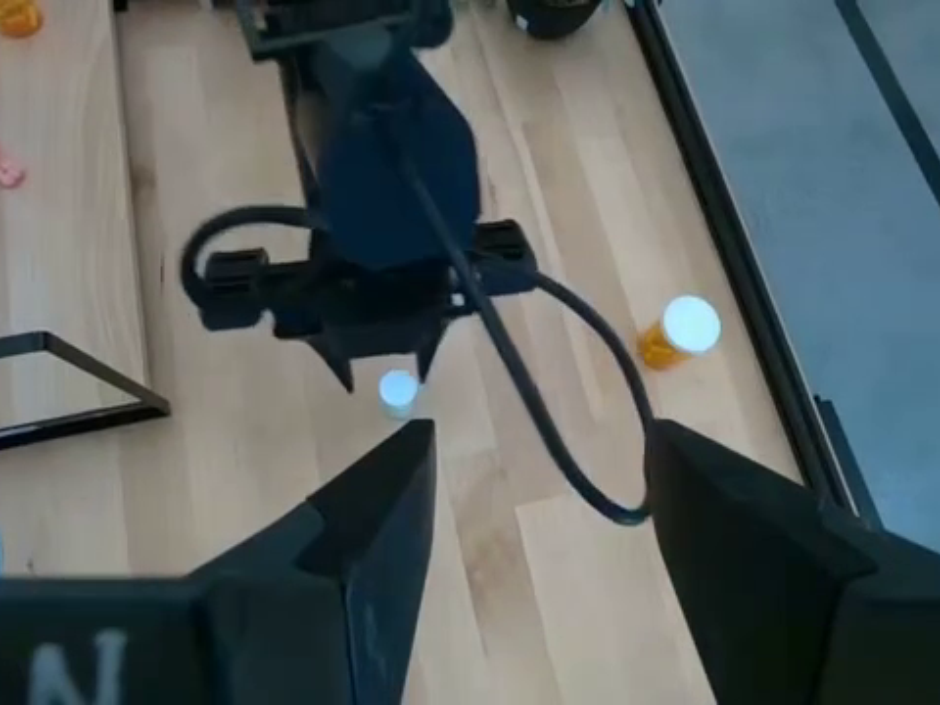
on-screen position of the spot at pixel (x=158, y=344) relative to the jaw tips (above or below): above
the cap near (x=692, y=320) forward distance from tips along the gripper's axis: 367mm
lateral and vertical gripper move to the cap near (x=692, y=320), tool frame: right: 158mm, then down: 96mm
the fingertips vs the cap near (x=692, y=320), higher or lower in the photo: lower
